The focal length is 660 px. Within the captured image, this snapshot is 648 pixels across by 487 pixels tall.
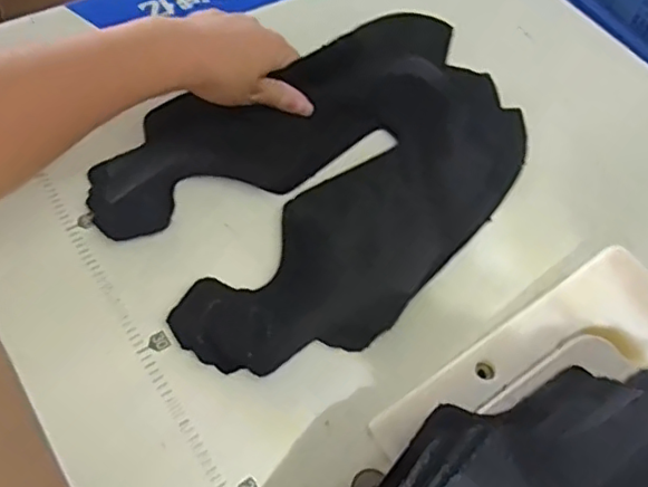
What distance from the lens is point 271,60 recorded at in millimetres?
451

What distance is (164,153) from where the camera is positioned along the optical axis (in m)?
0.456

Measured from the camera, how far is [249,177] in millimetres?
456

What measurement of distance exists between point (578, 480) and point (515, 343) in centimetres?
13.5

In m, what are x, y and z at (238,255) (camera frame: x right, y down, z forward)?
(-0.054, 0.007, 0.416)

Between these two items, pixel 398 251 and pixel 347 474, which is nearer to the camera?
pixel 347 474

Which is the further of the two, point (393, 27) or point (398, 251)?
point (393, 27)

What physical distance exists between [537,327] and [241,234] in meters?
0.191

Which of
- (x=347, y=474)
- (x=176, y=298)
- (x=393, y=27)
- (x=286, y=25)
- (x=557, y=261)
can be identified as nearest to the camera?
(x=347, y=474)

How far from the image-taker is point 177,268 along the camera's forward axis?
40.7 centimetres

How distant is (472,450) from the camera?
0.901 feet

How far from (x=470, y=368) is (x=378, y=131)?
197 millimetres

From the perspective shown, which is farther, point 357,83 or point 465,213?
point 357,83

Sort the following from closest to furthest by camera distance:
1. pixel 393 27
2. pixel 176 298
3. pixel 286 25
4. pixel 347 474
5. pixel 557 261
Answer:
pixel 347 474 < pixel 176 298 < pixel 557 261 < pixel 393 27 < pixel 286 25

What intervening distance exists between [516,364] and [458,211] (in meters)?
0.118

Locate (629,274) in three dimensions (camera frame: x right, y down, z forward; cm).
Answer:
(18.8, 1.9, 40.7)

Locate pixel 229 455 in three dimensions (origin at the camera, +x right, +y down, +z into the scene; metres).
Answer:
(-0.051, 0.113, 0.352)

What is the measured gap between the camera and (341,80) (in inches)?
19.53

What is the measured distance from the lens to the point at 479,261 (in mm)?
433

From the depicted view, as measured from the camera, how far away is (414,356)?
39.1cm

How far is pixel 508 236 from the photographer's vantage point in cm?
44.9

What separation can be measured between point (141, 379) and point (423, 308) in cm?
17.2

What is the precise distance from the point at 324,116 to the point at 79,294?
0.710 feet
